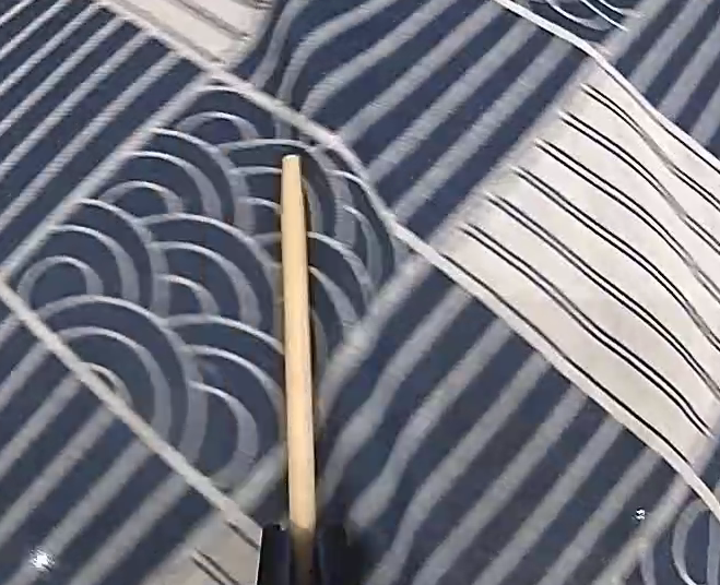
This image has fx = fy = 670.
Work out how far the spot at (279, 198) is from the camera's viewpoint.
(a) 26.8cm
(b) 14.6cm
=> b
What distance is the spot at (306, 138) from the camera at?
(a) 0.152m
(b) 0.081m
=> a
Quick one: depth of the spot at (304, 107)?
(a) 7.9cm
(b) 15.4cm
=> b
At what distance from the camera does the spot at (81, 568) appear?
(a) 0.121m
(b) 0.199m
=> a
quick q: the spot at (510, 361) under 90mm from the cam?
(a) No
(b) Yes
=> a
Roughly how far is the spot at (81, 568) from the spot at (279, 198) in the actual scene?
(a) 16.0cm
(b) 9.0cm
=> b
